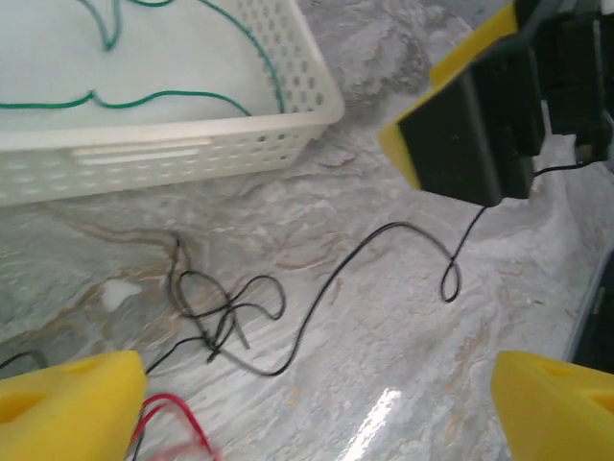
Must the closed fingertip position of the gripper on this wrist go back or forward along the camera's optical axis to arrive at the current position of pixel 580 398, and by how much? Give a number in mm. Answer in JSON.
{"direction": "back", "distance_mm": 26}

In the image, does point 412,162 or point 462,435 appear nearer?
point 412,162

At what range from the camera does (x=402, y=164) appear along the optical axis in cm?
17.9

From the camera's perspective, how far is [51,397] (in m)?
0.07

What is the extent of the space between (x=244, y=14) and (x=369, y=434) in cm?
35.6

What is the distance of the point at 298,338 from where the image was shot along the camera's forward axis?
0.26 metres

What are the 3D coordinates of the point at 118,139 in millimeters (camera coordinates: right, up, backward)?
(-93, 44, -180)

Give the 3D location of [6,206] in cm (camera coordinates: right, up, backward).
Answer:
(-18.1, 1.5, -22.1)

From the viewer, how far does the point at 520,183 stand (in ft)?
0.51

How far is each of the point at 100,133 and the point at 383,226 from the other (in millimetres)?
227

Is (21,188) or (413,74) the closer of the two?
(21,188)

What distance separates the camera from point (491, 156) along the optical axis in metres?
0.15

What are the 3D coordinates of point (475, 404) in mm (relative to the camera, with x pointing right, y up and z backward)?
(128, -135, -291)

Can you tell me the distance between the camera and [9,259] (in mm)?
213

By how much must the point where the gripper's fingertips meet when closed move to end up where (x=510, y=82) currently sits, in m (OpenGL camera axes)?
(0.071, 0.089, -0.043)

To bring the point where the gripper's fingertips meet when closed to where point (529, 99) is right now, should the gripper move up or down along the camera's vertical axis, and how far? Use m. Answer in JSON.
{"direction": "up", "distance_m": 0.083}

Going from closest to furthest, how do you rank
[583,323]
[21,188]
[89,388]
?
[89,388] → [21,188] → [583,323]

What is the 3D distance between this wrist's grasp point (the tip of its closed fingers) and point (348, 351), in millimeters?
186

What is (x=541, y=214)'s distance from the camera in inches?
16.75

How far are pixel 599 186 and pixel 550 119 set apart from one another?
0.46 metres

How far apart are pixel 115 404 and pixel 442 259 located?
30.4cm

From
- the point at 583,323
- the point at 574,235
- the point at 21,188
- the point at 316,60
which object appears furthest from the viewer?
the point at 574,235

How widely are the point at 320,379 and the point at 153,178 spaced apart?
175 millimetres

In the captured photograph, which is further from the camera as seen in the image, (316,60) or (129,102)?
(129,102)

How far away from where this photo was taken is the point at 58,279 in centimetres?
21.8

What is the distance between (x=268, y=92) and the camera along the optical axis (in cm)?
32.2
